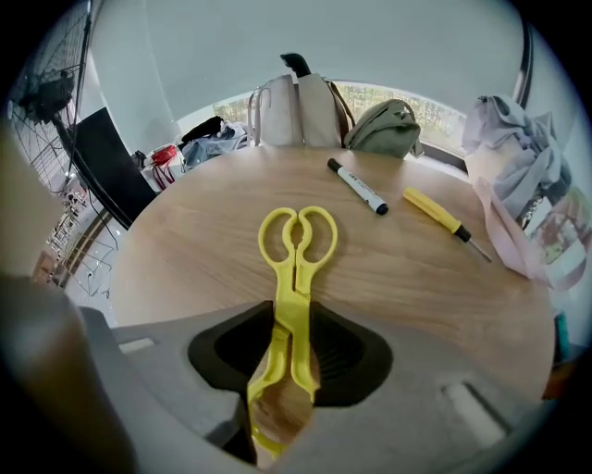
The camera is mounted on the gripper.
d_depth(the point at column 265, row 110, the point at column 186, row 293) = 20.9 cm
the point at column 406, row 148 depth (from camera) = 23.6 cm
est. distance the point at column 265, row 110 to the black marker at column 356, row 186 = 37.9 cm
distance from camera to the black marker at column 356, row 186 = 18.1 cm
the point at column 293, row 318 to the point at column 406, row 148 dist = 39.6 cm
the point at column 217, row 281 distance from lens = 12.9 cm
